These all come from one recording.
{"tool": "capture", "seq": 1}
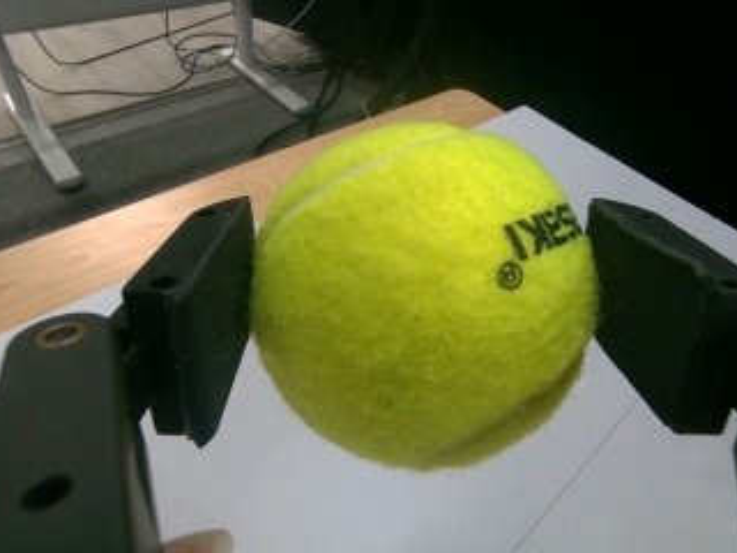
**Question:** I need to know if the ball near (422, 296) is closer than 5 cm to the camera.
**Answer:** No.

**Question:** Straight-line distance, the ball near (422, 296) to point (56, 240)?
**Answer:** Measured in 3D, the distance from the ball near (422, 296) to point (56, 240) is 41 cm.

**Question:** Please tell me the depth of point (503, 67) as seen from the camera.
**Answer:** From the lens, point (503, 67) is about 145 cm away.

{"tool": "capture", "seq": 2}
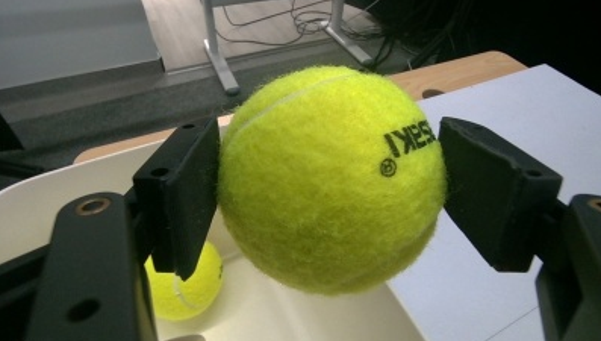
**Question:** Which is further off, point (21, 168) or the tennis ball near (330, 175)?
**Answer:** For point (21, 168) versus the tennis ball near (330, 175), the deeper object is point (21, 168).

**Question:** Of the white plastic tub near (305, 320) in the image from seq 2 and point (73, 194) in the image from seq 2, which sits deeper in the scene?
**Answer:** Of the white plastic tub near (305, 320) in the image from seq 2 and point (73, 194) in the image from seq 2, the one sitting further away is the white plastic tub near (305, 320) in the image from seq 2.

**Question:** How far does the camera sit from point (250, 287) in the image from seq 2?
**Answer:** Point (250, 287) in the image from seq 2 lies at roughly 29 cm from the camera.

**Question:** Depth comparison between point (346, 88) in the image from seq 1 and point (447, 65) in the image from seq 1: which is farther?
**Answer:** Given point (346, 88) in the image from seq 1 and point (447, 65) in the image from seq 1, the farther one from the lens is point (346, 88) in the image from seq 1.

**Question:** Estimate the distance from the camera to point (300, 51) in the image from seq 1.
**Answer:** In camera coordinates, point (300, 51) in the image from seq 1 has a depth of 208 cm.

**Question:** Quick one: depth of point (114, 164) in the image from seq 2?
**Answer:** The range from the camera to point (114, 164) in the image from seq 2 is 21 cm.

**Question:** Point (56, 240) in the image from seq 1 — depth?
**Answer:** The image puts point (56, 240) in the image from seq 1 at a depth of 40 cm.

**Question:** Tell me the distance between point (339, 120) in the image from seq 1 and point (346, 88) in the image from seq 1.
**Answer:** Measured point to point, point (339, 120) in the image from seq 1 and point (346, 88) in the image from seq 1 are 25 cm apart.

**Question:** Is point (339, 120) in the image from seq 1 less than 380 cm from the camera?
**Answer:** Yes.

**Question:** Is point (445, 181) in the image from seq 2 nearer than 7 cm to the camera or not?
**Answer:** No.

